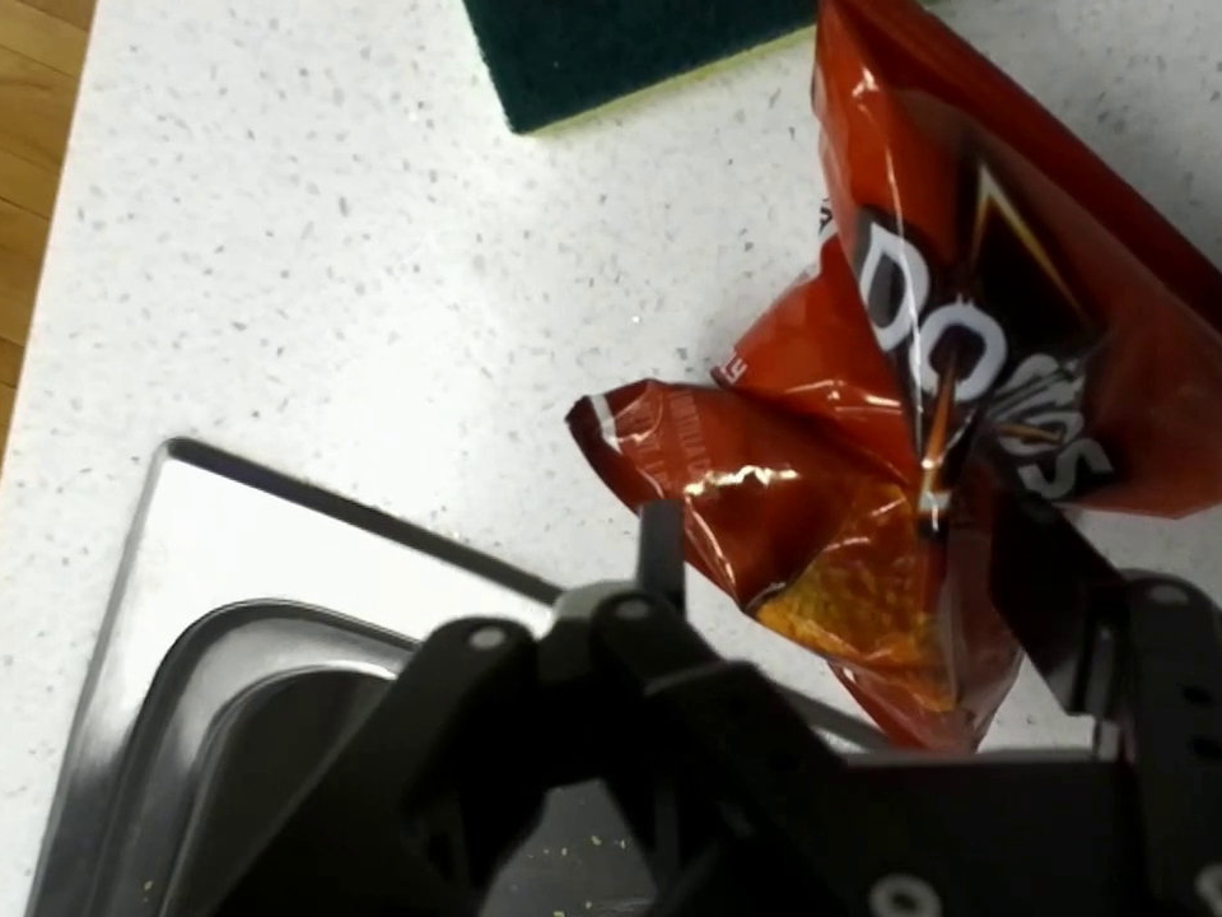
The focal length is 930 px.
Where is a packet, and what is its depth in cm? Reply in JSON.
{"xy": [1012, 320], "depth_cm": 15.1}
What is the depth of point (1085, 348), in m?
0.155
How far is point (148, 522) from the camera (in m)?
0.265
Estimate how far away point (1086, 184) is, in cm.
16.4
